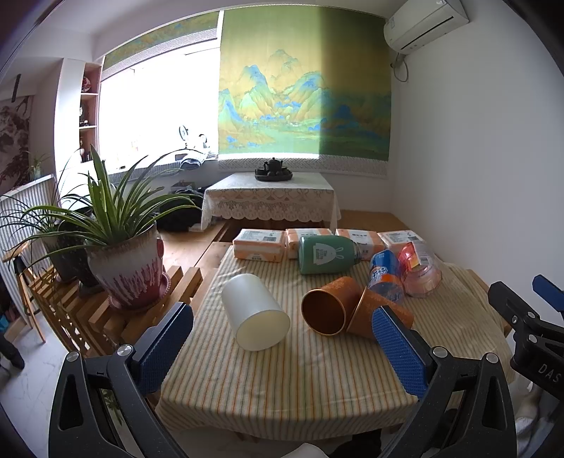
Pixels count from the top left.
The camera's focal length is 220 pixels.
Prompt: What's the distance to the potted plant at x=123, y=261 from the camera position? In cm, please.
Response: 27.0 cm.

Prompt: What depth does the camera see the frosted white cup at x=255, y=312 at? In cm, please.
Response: 23.8 cm.

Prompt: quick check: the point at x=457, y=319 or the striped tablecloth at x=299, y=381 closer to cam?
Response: The striped tablecloth at x=299, y=381.

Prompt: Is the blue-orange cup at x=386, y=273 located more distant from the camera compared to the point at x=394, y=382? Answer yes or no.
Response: Yes.

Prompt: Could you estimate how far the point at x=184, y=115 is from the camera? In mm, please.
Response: 2051 mm.

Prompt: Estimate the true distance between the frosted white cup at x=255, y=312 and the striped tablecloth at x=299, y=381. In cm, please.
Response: 10.3 cm.

